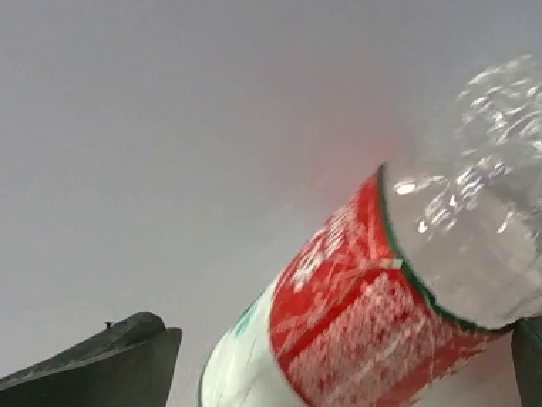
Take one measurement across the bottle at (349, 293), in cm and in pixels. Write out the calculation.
True span ≈ 4.4 cm
Endpoints: (304, 246), (432, 381)
Span in pixels = √((432 - 304)² + (381 - 246)²) = 186 px
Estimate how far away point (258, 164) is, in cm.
18.3
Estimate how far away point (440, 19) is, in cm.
14.9
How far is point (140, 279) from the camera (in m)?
0.222
